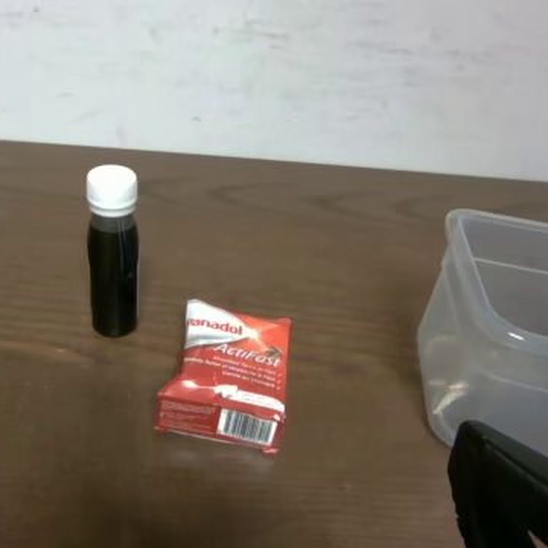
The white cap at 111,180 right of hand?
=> nope
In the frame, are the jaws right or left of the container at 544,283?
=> left
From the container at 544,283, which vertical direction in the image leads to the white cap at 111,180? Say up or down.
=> up
